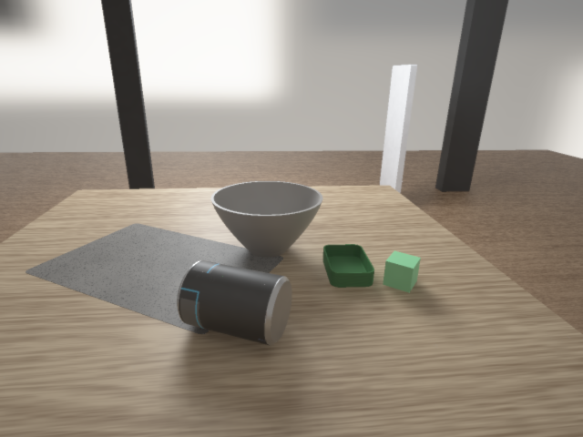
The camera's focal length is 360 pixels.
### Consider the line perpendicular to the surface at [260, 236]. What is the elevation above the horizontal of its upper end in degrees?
31

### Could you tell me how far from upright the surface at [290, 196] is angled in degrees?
26

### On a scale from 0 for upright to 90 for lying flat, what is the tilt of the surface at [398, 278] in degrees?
0

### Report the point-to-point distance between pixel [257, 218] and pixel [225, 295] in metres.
0.153

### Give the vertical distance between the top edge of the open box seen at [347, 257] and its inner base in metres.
0.021

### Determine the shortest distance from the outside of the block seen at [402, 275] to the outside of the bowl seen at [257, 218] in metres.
0.125

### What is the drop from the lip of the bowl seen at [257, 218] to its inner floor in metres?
0.090

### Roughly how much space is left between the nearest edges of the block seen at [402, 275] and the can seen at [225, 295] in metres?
0.156

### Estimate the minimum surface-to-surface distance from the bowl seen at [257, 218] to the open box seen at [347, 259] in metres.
0.039

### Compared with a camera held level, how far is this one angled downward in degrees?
21

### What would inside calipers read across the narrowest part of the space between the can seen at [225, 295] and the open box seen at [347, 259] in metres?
0.098

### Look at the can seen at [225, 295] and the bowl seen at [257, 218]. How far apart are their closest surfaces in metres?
0.091

